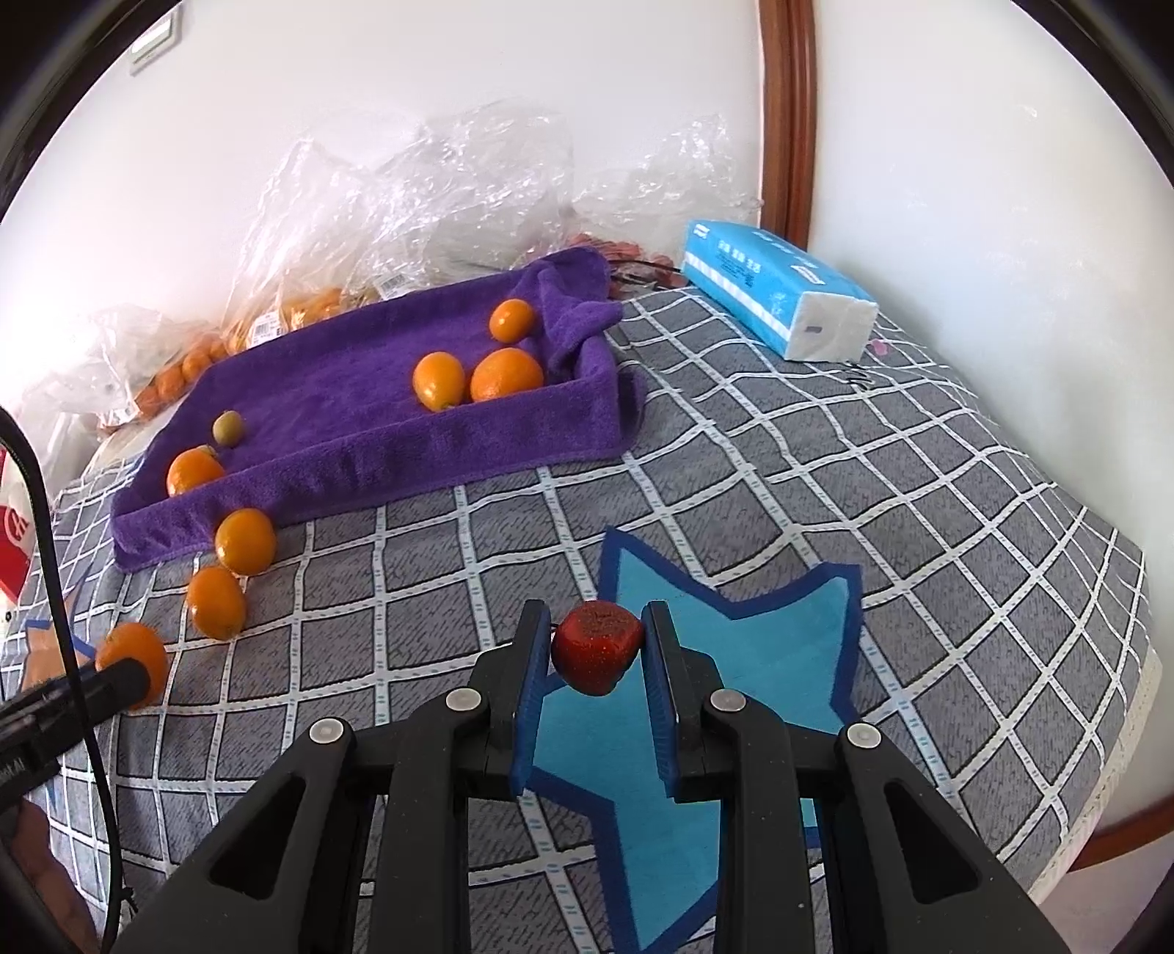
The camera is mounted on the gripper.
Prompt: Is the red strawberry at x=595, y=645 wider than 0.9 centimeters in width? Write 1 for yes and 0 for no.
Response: 1

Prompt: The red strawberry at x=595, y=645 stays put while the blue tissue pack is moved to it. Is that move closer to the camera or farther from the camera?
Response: closer

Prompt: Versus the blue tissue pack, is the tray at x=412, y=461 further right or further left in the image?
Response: left

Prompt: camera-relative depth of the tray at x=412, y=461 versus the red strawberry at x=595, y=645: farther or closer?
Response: farther

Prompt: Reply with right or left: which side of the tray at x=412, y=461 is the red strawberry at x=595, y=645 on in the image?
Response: right

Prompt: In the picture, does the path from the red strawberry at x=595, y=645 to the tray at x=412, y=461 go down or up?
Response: up

